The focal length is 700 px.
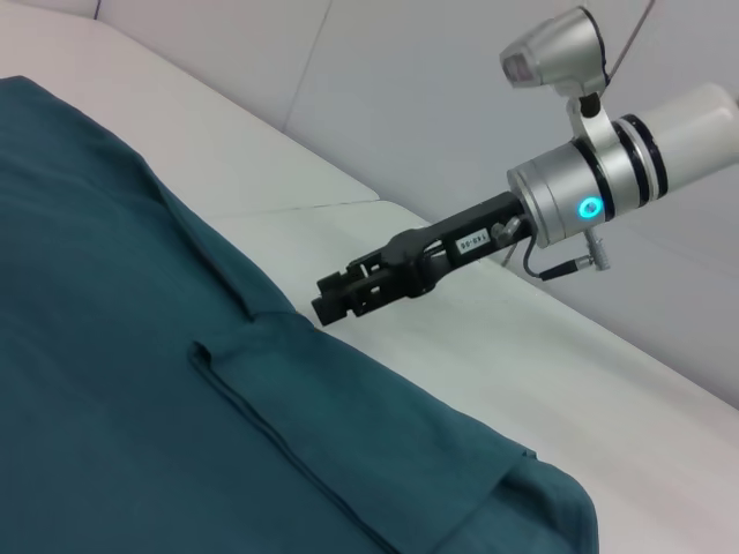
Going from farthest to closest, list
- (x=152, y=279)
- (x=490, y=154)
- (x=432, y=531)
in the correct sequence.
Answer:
(x=490, y=154) > (x=152, y=279) > (x=432, y=531)

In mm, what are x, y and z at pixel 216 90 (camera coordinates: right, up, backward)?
(-226, 297, -1100)

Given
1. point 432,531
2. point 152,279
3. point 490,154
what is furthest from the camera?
point 490,154

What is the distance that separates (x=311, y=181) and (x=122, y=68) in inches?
12.99

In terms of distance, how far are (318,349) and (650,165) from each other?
0.250 metres

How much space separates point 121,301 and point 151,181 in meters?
0.186

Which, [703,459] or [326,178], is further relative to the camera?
[326,178]

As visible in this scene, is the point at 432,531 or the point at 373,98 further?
the point at 373,98

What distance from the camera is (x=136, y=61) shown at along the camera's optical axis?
104.4cm

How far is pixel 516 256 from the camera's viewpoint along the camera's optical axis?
2.982 ft

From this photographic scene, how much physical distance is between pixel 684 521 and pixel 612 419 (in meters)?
0.121

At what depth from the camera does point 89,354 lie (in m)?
0.399

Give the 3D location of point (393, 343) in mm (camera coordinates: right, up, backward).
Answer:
(26, -51, -578)

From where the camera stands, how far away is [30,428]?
1.093ft

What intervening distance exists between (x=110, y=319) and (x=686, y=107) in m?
0.388

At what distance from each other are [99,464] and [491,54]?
715 millimetres

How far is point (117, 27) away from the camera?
1171 mm

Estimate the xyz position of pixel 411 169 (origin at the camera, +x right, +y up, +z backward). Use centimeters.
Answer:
(6.8, 15.3, -95.8)

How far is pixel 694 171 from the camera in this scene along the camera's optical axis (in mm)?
454

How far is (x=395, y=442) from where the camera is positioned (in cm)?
44.1

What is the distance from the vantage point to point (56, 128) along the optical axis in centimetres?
67.5

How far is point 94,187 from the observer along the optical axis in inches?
23.38
